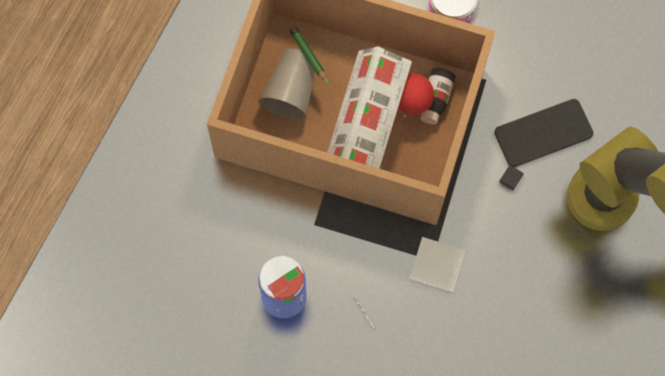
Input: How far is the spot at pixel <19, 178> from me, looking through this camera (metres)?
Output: 3.37 metres
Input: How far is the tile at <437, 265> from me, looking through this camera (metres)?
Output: 2.38 metres
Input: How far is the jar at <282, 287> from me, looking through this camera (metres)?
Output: 2.22 metres
